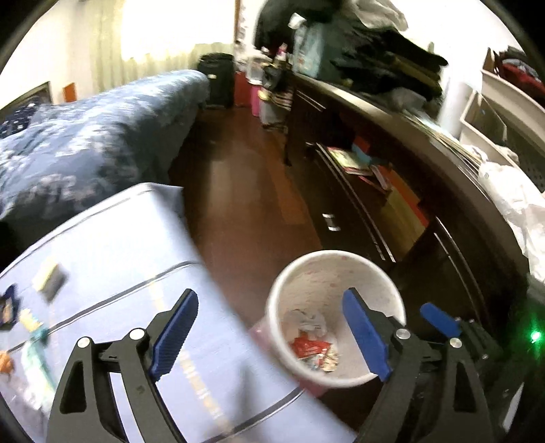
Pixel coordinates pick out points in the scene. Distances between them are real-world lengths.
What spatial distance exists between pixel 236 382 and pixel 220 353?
0.029 meters

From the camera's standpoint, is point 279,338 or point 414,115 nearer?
point 279,338

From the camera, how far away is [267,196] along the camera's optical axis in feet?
3.699

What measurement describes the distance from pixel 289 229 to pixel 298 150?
1.457 feet

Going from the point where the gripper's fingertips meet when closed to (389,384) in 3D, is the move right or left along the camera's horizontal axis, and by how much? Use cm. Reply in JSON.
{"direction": "right", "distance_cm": 3.8}

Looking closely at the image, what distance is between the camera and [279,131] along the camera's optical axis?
180.4 centimetres

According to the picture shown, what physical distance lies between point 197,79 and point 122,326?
1.433 metres

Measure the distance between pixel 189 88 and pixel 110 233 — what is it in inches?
41.87

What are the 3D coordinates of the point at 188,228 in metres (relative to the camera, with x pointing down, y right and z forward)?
(-0.030, -0.377, 0.927)

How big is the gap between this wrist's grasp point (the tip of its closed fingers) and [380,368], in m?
0.085

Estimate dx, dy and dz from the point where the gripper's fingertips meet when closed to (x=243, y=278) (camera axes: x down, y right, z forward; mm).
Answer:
(135, -97, 653)

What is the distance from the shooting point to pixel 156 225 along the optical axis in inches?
9.70

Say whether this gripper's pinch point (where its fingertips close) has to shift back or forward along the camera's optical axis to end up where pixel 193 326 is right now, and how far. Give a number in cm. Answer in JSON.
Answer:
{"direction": "forward", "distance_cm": 3.8}

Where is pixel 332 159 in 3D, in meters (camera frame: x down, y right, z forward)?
(-0.277, 0.236, 0.719)

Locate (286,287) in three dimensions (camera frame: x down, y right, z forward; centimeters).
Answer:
(8.6, 2.9, 33.6)

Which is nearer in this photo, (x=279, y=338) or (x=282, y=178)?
(x=279, y=338)

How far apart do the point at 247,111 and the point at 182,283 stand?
251.0cm

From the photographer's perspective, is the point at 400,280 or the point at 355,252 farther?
the point at 355,252

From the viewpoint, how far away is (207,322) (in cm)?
17.4

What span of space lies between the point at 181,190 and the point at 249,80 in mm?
2038

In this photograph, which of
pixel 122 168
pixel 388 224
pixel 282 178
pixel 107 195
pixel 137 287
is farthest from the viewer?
pixel 282 178

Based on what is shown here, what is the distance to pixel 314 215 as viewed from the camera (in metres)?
0.929

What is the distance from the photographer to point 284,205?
108.3cm

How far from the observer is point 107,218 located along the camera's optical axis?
24.5cm

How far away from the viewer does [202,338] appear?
163 millimetres

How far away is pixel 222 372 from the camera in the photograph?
0.144 m

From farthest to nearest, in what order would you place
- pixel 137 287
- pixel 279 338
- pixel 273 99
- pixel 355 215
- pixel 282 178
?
1. pixel 273 99
2. pixel 282 178
3. pixel 355 215
4. pixel 279 338
5. pixel 137 287
